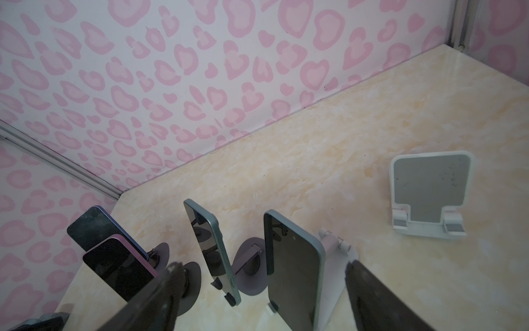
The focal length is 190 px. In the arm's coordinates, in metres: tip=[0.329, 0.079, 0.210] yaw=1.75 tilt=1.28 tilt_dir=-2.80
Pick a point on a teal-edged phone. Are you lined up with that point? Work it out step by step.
Teal-edged phone: pixel (294, 250)
Where the gripper would land if it went straight down: (342, 320)
Error right in the picture ~ -0.006 m
Error up in the picture ~ 0.038 m
Picture right, in the arm's axes = (cos(yaw), sin(yaw)) = (cos(1.75), sin(1.75)) = (-0.178, 0.984)
Picture up, in the arm's axes = (-sin(yaw), cos(yaw)) = (-0.984, -0.178)
Move = error right * picture right + error up * picture up = -0.006 * (-0.178, 0.984) + 0.038 * (-0.984, -0.178) = (-0.036, -0.013) m
New position = tip + move = (0.329, 0.079) + (-0.036, -0.013) = (0.293, 0.066) m
Distance to move = sqrt((-0.036)**2 + (-0.013)**2) = 0.038 m
Lined up (within 0.02 m)? 0.038 >= 0.02, so no
